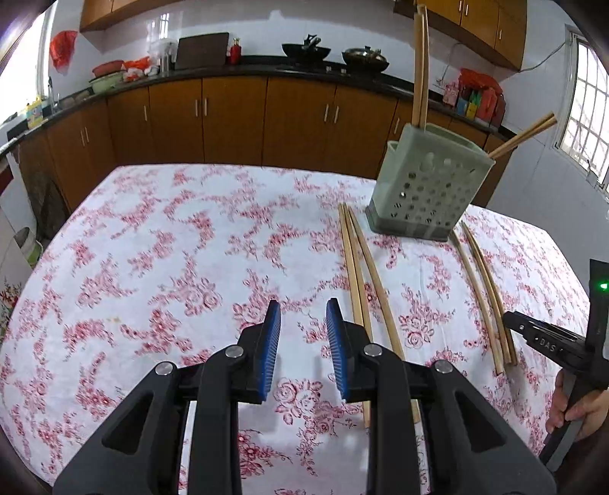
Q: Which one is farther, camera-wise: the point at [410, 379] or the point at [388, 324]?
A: the point at [388, 324]
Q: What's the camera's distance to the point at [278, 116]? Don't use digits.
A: one hundred nineteen centimetres
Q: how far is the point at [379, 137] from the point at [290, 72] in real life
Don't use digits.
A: sixty-six centimetres
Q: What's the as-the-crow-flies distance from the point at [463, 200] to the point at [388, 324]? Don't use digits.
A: nineteen centimetres
